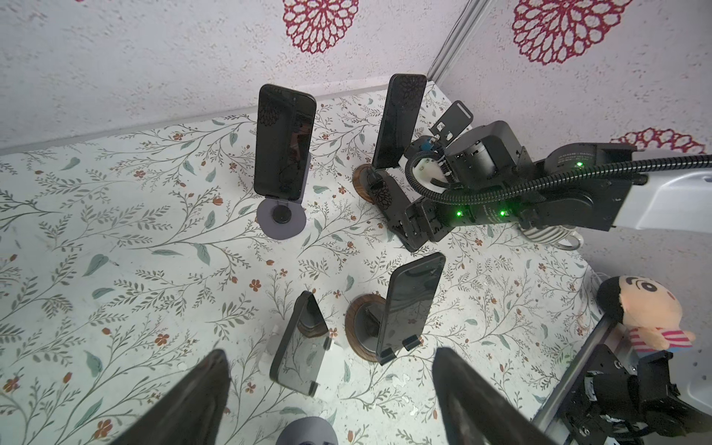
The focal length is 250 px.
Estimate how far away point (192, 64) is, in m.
0.438
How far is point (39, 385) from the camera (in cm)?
27.2
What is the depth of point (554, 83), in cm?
59.8
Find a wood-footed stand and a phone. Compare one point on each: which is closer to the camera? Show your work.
Wood-footed stand: at (362, 326), depth ≈ 38.5 cm
Phone: at (285, 107), depth ≈ 31.3 cm
Depths: 31.3 < 38.5
Closer to the camera: phone
